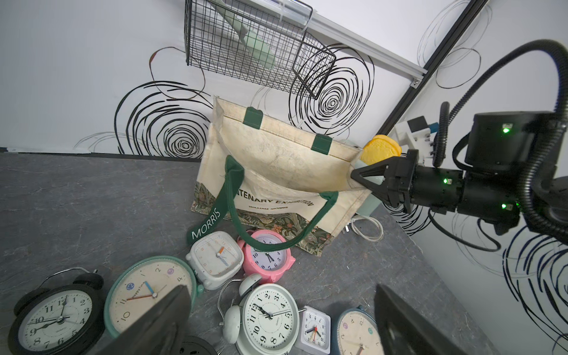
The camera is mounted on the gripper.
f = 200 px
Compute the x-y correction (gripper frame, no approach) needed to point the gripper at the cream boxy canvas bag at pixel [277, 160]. Left: 1.0cm / down: 6.6cm
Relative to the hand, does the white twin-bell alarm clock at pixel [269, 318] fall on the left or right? Left
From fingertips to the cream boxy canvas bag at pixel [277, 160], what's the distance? 33.1cm
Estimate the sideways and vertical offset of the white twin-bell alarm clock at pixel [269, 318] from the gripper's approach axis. Left: 2.1cm / down: 27.0cm
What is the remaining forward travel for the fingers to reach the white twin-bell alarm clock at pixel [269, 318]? 14.4cm
